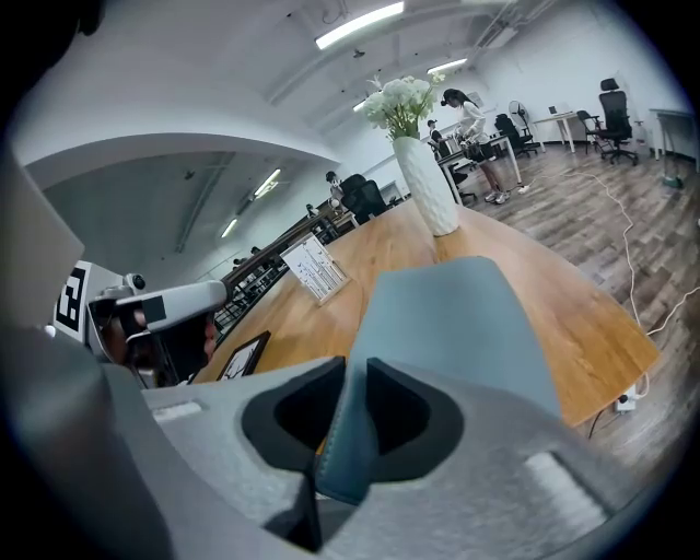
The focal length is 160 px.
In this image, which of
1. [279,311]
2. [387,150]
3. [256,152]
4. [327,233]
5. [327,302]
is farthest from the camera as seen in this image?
[387,150]

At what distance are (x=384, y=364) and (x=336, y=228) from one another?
2.607 meters

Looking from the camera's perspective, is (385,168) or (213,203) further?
(385,168)

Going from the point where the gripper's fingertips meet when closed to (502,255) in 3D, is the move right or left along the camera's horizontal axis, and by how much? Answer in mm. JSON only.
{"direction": "right", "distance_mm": 203}

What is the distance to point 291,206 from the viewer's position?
504.1 cm

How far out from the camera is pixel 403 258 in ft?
1.081

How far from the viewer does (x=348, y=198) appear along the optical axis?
197.9 centimetres

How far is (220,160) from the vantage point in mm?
2492

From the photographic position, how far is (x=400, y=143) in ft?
0.798

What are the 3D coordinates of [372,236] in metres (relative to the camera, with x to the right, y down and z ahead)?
(0.069, -0.146, 0.611)

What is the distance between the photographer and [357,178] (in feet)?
5.973

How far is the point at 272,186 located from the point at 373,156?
336.3cm

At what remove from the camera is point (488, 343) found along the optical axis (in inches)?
4.29

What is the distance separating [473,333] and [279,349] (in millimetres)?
330

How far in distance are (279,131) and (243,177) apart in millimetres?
2575

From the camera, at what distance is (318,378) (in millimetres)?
75

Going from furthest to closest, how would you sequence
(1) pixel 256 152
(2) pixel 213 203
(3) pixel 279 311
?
(2) pixel 213 203 → (1) pixel 256 152 → (3) pixel 279 311

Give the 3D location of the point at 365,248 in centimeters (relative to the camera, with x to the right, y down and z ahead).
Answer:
(3.8, -8.6, 52.6)

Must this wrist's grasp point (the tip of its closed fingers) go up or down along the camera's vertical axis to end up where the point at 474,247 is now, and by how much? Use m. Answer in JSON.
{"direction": "up", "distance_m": 0.096}

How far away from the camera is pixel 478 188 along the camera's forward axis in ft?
7.762

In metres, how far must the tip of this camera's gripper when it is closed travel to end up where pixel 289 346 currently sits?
0.239

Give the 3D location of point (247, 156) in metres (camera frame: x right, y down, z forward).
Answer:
(-2.576, -2.877, 3.087)

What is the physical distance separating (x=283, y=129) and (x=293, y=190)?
2.734 metres

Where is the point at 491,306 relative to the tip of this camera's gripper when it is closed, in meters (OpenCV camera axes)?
(0.135, -0.024, 0.020)

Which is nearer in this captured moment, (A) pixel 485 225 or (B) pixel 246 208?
(A) pixel 485 225

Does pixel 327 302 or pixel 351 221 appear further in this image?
pixel 351 221

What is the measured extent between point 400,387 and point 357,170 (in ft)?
19.740
